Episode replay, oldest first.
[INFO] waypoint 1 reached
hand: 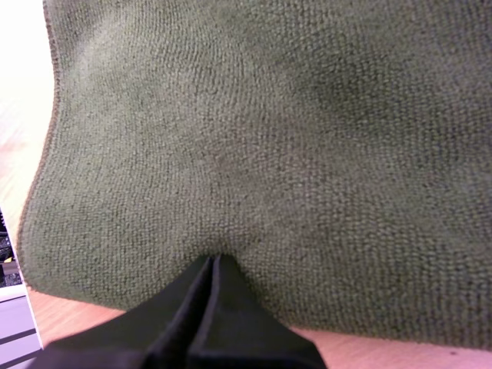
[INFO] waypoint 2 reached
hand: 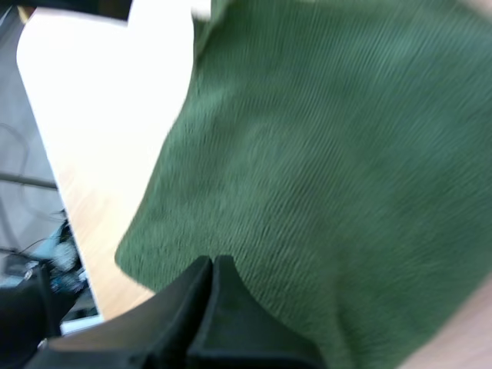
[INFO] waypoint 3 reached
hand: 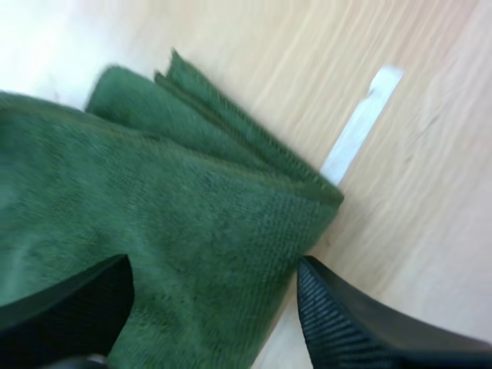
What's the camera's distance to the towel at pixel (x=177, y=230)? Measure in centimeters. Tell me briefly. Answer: It's roughly 13.2 centimeters from the lens.
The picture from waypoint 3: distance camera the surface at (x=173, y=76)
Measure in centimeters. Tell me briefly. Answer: Roughly 14.4 centimeters.
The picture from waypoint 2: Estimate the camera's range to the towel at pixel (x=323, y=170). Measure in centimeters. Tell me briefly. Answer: About 16.7 centimeters from the camera.
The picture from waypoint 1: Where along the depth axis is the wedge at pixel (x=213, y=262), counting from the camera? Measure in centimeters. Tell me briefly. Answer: The wedge at pixel (x=213, y=262) sits about 10.7 centimeters away.
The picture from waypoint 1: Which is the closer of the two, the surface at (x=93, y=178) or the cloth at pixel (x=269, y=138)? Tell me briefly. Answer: The cloth at pixel (x=269, y=138), it seems.
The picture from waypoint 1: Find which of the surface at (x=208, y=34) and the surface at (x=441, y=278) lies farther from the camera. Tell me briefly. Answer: The surface at (x=208, y=34) is the more distant one.
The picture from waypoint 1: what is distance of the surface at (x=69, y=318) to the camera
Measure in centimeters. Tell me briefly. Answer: Approximately 16.4 centimeters.
